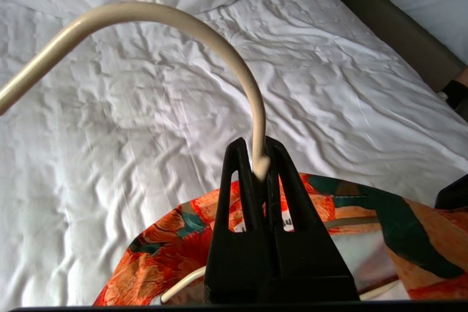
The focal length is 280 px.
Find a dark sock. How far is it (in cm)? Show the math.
Pixel: (456, 93)
Opposite edges: (446, 85), (462, 101)
Apparent span = sqrt((462 - 446)**2 + (101 - 85)**2) = 23 px
Real span ~ 7.8 cm
Distance = focal length * real span / apparent span = 280 * 7.8 / 23 = 95.0 cm
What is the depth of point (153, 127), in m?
0.570
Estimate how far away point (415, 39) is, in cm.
127.1
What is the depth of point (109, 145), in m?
0.544
